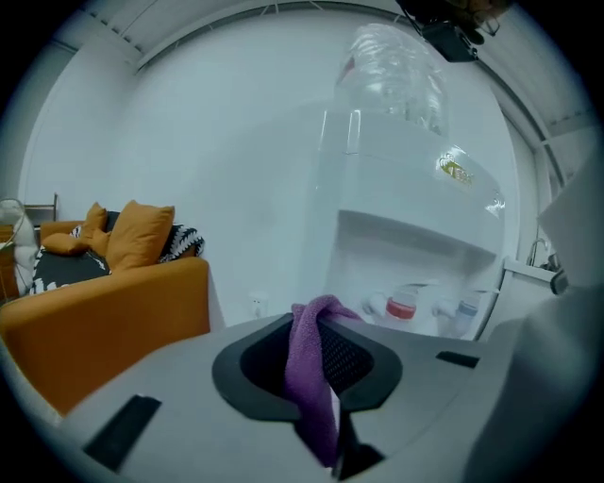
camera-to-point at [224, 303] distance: 0.53 m
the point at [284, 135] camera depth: 0.47 m
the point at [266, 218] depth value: 0.50 m
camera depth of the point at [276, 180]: 0.49 m
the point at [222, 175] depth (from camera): 0.51 m
